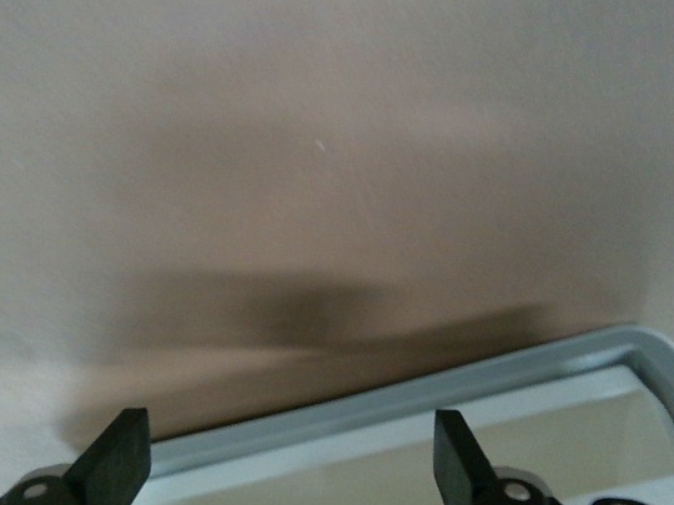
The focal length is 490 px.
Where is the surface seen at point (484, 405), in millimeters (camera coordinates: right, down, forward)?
(60, 63, 199)

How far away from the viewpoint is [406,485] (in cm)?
21.5

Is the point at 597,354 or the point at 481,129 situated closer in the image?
the point at 481,129

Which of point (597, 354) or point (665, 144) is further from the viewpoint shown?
point (597, 354)

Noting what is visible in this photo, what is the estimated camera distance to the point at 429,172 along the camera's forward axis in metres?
0.159

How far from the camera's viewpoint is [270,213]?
16.3 centimetres

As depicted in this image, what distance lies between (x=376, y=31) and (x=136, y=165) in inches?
3.24

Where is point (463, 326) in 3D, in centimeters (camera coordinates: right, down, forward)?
(5.2, 3.0, 19.9)

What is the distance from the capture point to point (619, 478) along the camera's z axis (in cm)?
22.2

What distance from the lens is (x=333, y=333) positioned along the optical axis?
0.195m

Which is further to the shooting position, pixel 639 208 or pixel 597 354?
pixel 597 354

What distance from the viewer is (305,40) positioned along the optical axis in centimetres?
13.3

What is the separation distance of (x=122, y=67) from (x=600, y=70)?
0.139 m

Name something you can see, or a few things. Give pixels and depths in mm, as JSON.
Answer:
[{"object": "white drawer", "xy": [420, 392], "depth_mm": 206}]

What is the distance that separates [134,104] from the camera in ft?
0.456

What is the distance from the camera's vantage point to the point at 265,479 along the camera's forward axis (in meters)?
0.201

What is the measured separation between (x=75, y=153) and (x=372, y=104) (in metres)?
0.092

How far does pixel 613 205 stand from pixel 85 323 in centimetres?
19.9
